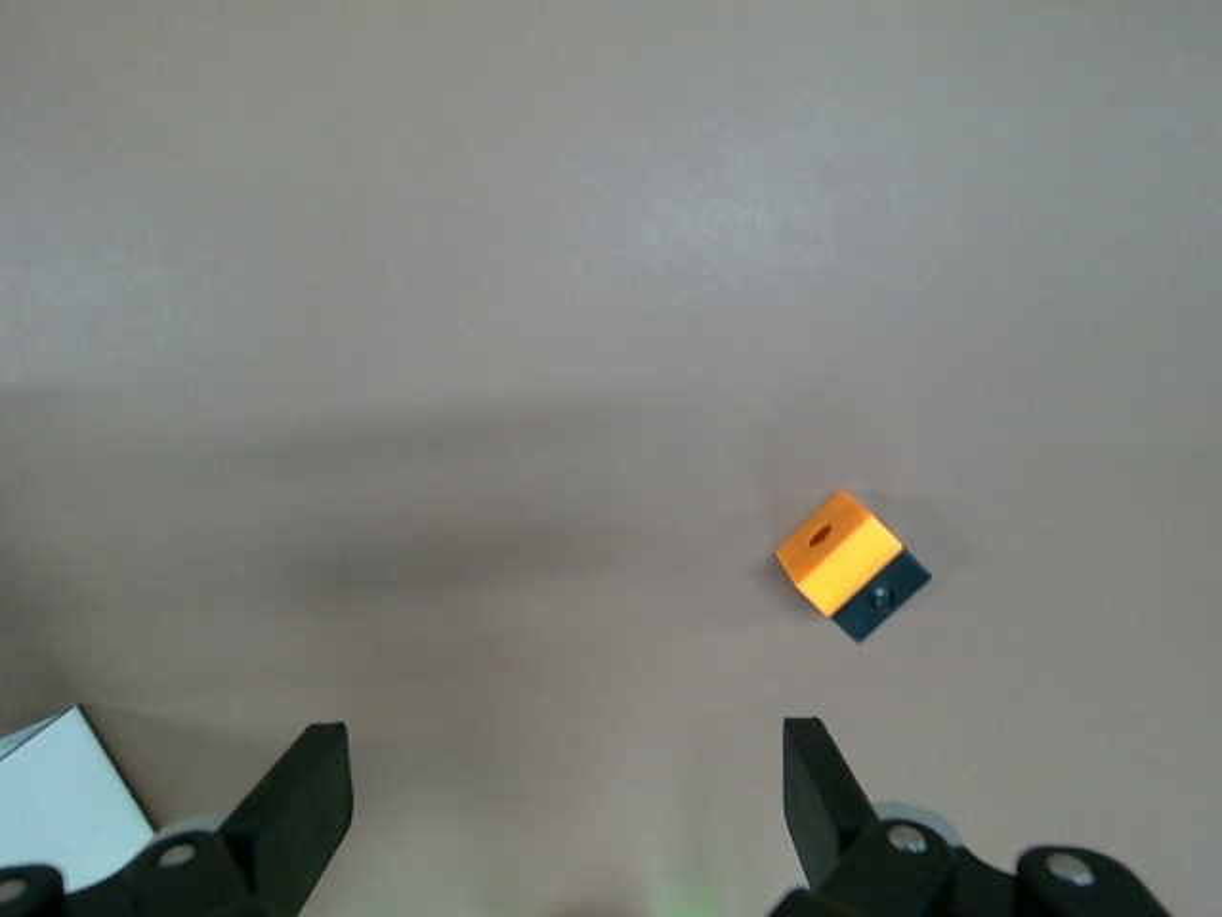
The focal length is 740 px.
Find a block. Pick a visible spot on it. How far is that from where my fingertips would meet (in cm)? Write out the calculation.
Where the fingertips would meet: at (566, 730), depth ≈ 16.4 cm
Block: at (846, 562), depth ≈ 50.6 cm
Forward = object depth − fingertip depth = 50.6 − 16.4 = 34.2 cm
Right of the fingertips ≈ 16.9 cm
Down from the fingertips ≈ 1.0 cm
Straight-line distance = √(forward² + right² + down²) = √(34.2² + 16.9² + 1.0²) = 38.2 cm
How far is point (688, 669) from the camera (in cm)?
60.5
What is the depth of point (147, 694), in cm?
60.8
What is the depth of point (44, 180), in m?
0.521
